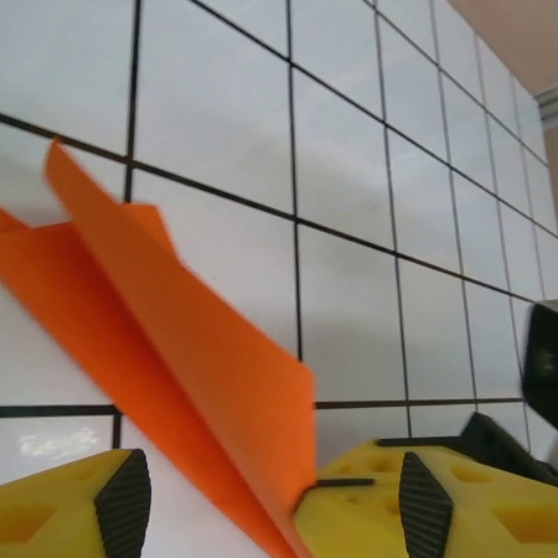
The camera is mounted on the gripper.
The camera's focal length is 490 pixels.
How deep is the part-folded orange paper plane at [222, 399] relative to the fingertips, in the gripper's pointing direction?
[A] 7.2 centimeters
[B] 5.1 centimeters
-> B
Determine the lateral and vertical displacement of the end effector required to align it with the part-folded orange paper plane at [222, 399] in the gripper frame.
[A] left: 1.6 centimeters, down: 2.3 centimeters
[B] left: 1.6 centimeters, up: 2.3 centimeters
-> A
